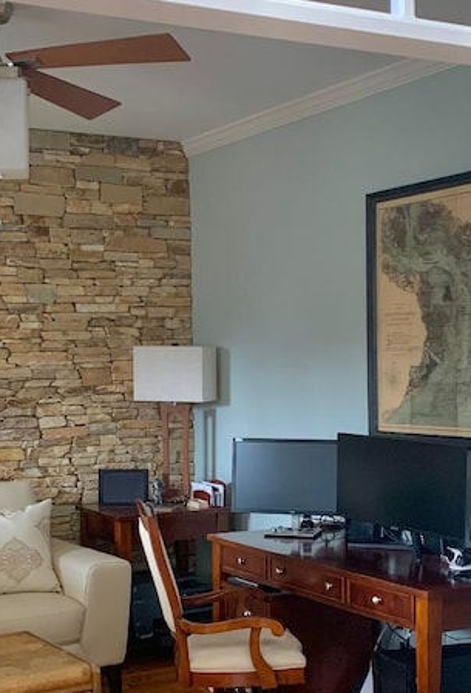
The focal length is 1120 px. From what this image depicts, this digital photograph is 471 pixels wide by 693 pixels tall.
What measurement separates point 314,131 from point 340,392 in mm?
1184

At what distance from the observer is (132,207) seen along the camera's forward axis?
5957 mm

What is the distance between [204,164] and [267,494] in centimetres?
201

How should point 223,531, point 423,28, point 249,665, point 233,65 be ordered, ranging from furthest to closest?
point 223,531 → point 233,65 → point 249,665 → point 423,28

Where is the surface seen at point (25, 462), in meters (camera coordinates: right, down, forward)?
(-1.07, 0.59, 5.62)

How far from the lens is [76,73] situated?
4535 millimetres

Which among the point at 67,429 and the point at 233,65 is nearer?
the point at 233,65

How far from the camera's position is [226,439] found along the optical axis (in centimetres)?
585

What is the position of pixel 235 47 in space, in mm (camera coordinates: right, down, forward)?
(-3, -1111, 4261)

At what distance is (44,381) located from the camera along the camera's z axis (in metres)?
5.67

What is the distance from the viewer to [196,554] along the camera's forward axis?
5.95 m

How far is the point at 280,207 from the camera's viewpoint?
17.7 feet

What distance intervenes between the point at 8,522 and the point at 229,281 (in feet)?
5.63

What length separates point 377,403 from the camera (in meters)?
4.67

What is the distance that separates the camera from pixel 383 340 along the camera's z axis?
4.64 m

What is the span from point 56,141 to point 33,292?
775mm

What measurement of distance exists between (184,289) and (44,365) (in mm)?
935

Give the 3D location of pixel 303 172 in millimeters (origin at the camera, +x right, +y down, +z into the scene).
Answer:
(308, -794, 5211)

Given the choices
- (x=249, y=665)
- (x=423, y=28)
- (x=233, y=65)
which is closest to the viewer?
(x=423, y=28)

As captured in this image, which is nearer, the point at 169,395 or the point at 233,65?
the point at 233,65

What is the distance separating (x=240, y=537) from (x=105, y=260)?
6.15 feet

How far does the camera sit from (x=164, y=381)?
225 inches
